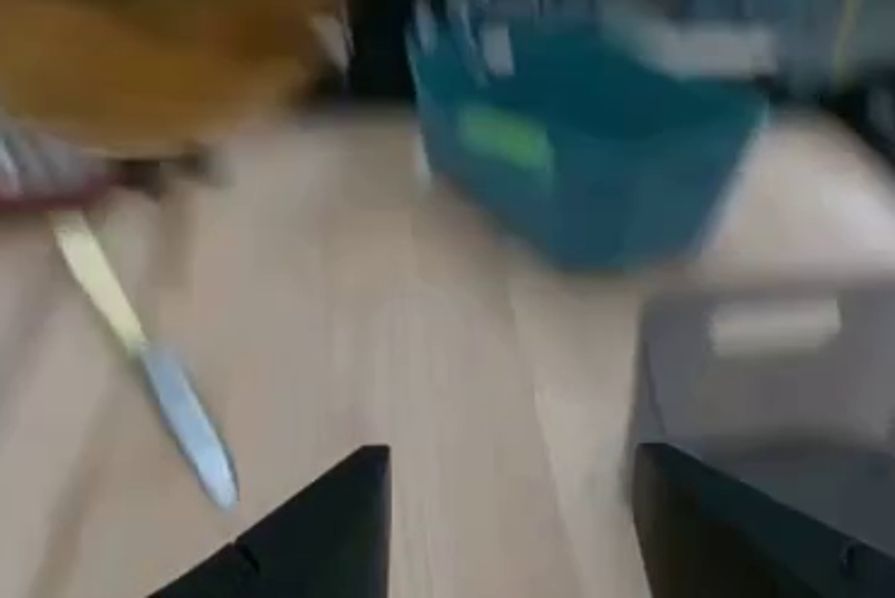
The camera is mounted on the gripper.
Is the grey bin at 857,395 positioned to the left or right of the gripper in this frame? Use a full sentence. Relative to my fingers, the grey bin at 857,395 is on my right.
Looking at the image, how far left or right of the fingertips is the cream-handled knife? Use a full sentence. I need to move sideways to line up with the cream-handled knife, and the move is 20.8cm to the left.
